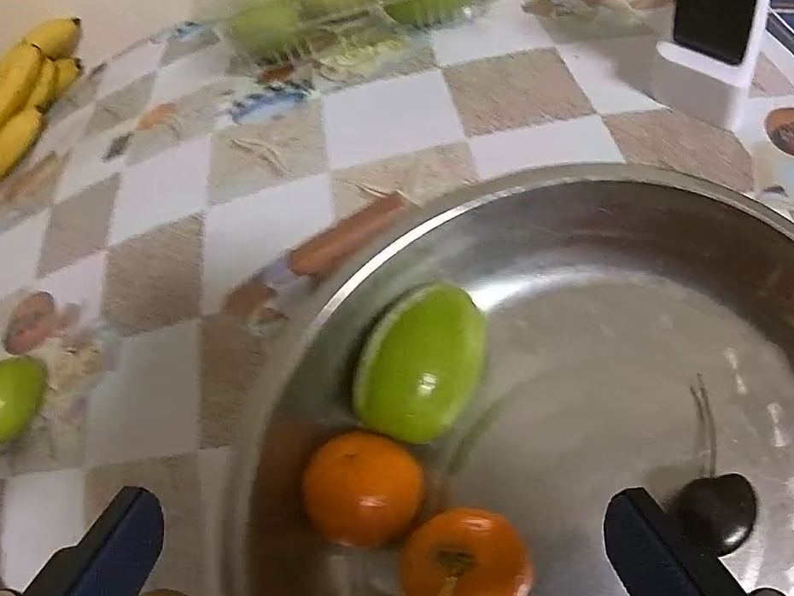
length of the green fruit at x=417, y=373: 52 mm
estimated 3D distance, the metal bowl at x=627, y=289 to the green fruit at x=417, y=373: 85 mm
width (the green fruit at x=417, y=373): 37 mm
